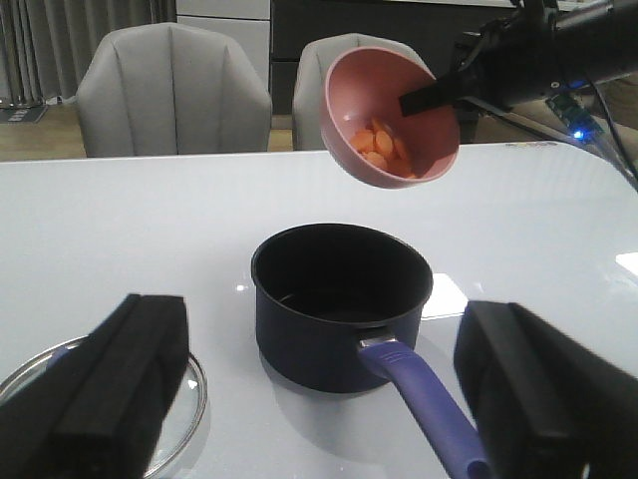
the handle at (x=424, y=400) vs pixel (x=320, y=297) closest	handle at (x=424, y=400)
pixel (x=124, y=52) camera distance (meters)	1.246
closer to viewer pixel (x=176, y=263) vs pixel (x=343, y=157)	pixel (x=343, y=157)
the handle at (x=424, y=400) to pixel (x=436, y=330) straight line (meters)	0.218
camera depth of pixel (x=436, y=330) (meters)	0.517
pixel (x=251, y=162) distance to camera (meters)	0.912
